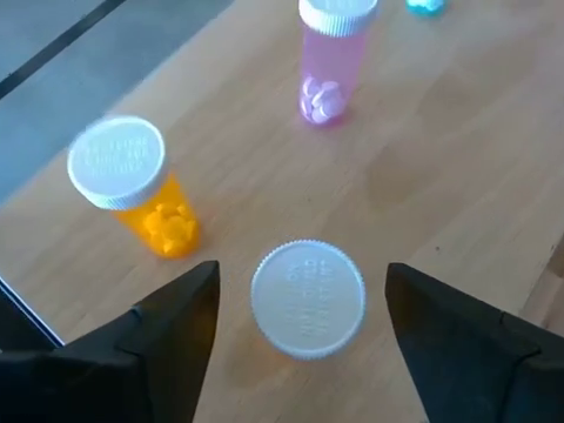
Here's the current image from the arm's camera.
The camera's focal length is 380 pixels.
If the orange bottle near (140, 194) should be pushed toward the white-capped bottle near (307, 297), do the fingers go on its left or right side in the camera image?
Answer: left
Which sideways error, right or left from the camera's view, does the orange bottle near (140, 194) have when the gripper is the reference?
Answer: left
